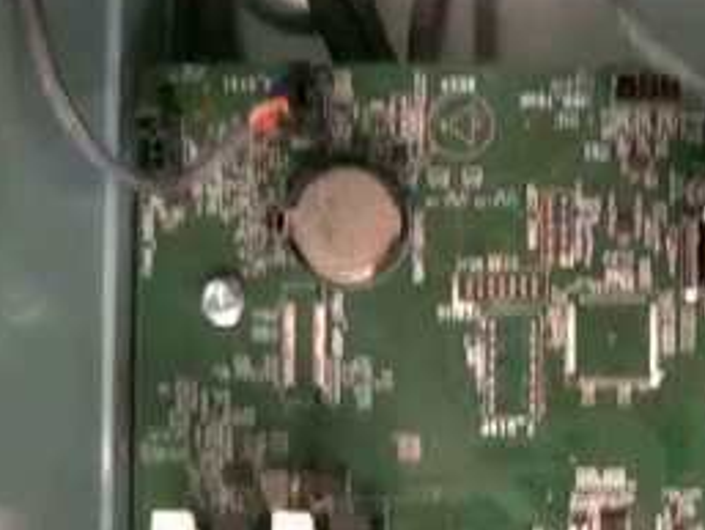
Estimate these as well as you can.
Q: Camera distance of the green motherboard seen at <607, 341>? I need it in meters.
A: around 0.197 meters
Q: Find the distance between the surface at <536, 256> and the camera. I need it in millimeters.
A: around 199 millimeters
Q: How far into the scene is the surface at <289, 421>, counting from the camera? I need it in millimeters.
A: around 206 millimeters
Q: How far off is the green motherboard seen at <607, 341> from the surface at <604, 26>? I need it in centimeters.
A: around 6.4 centimeters
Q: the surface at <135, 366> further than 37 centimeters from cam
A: no
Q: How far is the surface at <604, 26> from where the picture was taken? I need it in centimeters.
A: around 21.3 centimeters
